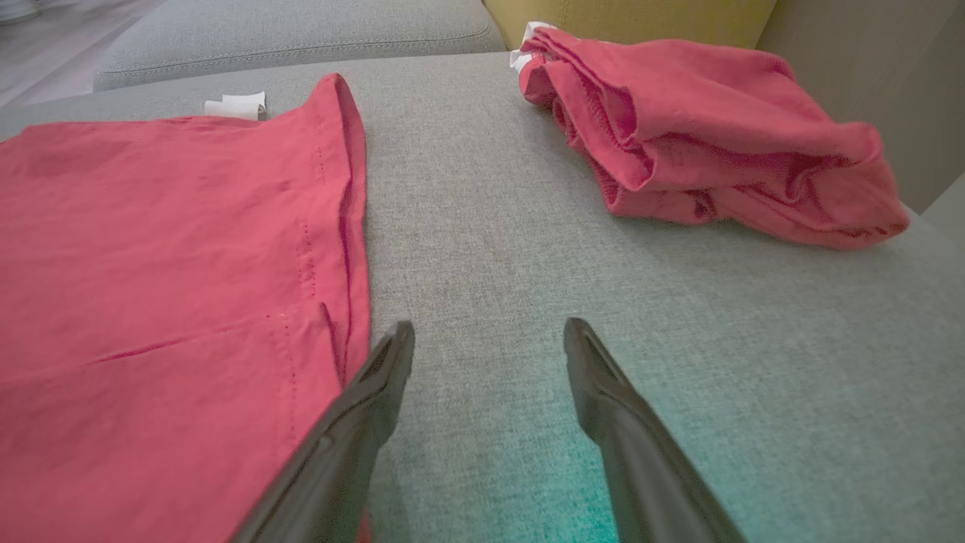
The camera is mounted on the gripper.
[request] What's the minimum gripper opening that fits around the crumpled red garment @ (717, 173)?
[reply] Just about 14.6 centimeters.
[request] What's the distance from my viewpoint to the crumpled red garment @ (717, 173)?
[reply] 13.8 centimeters.
